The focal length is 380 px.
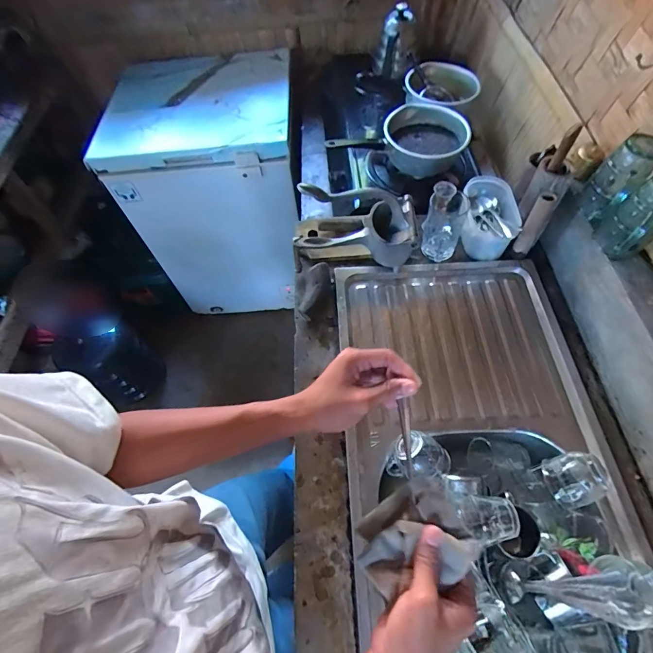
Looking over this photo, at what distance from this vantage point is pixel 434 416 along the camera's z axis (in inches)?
24.31

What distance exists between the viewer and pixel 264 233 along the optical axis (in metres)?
1.369

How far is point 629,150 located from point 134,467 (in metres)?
0.812

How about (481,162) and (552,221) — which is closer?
(552,221)

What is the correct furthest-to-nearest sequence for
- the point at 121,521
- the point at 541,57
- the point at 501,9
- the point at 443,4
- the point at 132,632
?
the point at 443,4 → the point at 501,9 → the point at 541,57 → the point at 121,521 → the point at 132,632

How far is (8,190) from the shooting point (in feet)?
4.203

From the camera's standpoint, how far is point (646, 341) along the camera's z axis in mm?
553

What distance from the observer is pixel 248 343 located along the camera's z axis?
1.715 metres

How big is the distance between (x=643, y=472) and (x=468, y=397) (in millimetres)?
263

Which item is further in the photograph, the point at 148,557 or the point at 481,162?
the point at 481,162

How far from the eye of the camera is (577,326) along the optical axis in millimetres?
697

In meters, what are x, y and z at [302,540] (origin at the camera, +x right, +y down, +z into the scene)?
(-0.033, 0.303, 0.533)

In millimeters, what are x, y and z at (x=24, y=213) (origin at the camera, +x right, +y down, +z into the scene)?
(-1077, -404, 1341)

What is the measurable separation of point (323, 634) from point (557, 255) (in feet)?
2.450

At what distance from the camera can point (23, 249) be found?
1362mm

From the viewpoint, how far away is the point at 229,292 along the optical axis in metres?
1.659

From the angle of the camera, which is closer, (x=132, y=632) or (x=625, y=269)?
(x=132, y=632)

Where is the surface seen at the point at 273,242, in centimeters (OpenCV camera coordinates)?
(-19.8, -31.4, 140.2)

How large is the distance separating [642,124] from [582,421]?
0.521 meters

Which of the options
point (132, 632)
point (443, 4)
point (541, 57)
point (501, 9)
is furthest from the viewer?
point (443, 4)

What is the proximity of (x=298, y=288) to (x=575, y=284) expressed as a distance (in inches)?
20.50

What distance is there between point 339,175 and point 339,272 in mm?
349

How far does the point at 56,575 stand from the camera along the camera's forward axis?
21.0 cm
